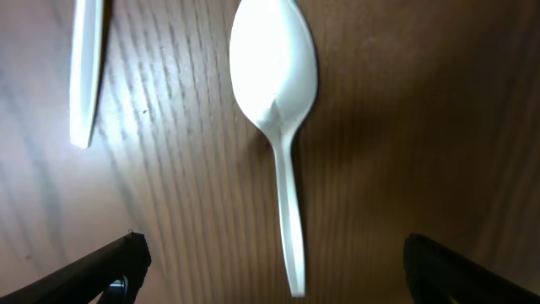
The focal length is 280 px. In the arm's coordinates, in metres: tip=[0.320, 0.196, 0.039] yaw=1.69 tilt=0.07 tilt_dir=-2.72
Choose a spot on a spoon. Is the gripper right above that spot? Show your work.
Spoon: at (272, 60)
Spot straight below the gripper: (272, 180)
Error right in the image ≈ -0.001 m
Error up in the image ≈ 0.060 m
Image right, in the arm's axes = (cos(yaw), sin(yaw)) = (cos(1.69), sin(1.69)) = (-0.119, 0.993)
Image up, in the arm's axes = (-sin(yaw), cos(yaw)) = (-0.993, -0.119)
Move = error right · image right + error up · image up = -0.001 · (-0.119, 0.993) + 0.060 · (-0.993, -0.119) = (-0.059, -0.008) m
New position = tip + move = (0.320, 0.196) + (-0.059, -0.008) = (0.261, 0.188) m
Distance to move = √((-0.059)² + (-0.008)²) = 0.060 m
Lined up (within 0.02 m)? 0.060 ≥ 0.02, so no
